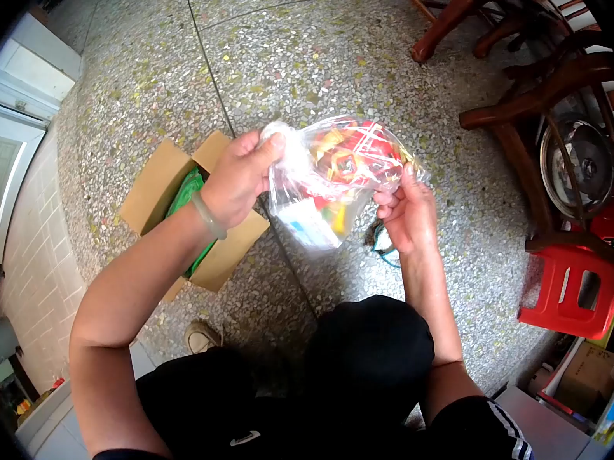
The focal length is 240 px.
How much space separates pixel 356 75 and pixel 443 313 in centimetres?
58.2

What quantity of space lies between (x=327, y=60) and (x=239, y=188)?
517 millimetres

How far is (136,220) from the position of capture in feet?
1.128

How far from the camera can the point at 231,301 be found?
0.527 metres

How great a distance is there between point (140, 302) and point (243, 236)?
8.22 inches

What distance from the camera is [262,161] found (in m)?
0.234

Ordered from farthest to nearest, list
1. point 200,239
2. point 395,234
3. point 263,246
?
point 263,246 → point 395,234 → point 200,239

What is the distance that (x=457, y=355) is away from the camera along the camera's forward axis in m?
0.267

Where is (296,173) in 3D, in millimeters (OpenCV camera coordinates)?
(-12, -63, 260)

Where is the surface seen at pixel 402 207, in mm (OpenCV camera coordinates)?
(130, -31, 307)

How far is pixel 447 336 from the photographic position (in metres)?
0.267

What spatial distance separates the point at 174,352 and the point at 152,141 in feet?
1.849

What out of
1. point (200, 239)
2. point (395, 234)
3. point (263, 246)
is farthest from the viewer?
point (263, 246)

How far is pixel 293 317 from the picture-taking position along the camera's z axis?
0.542 metres

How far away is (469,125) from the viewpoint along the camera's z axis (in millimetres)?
545

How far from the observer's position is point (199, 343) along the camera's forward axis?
0.485m

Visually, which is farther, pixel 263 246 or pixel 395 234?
pixel 263 246

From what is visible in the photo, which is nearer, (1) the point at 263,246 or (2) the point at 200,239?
(2) the point at 200,239

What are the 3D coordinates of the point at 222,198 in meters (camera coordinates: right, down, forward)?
(-0.081, -0.030, 0.216)

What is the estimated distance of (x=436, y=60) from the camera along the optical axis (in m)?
0.541

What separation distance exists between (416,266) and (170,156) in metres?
0.406

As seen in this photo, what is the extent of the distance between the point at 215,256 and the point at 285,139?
0.214 metres
